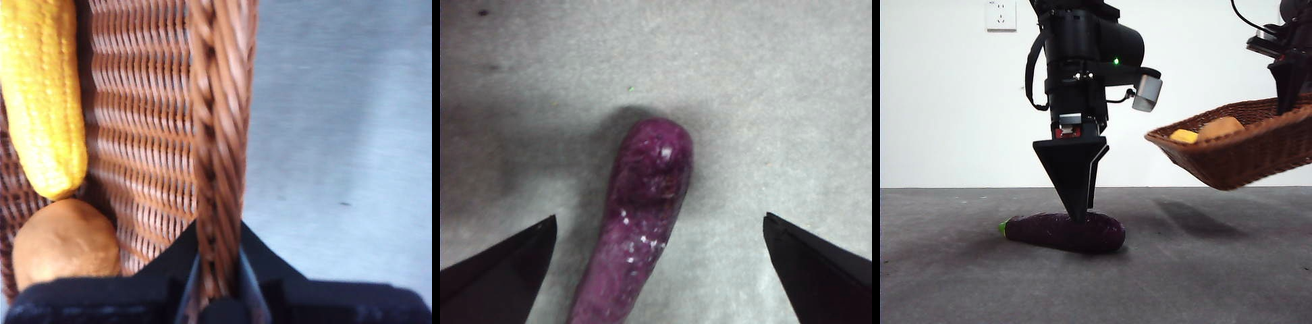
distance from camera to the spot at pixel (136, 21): 17 cm.
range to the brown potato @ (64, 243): 18 cm.
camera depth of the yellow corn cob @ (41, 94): 19 cm.
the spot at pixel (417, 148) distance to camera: 25 cm.
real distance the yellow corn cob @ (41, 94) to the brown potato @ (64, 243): 9 cm.
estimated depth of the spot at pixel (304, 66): 26 cm.
